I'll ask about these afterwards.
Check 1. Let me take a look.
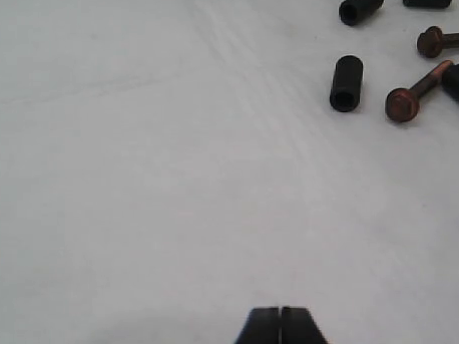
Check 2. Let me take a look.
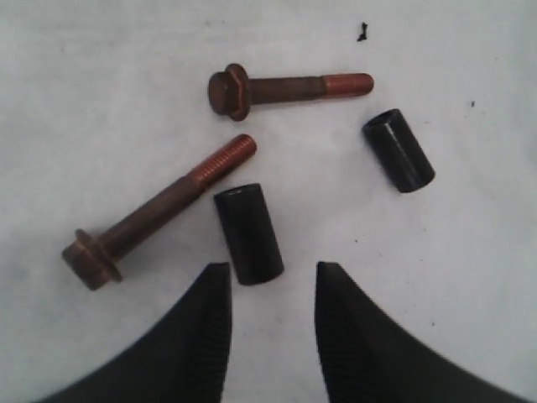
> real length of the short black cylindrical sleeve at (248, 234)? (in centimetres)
3 cm.
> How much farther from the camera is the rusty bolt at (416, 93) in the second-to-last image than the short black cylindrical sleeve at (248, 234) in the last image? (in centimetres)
16 cm.
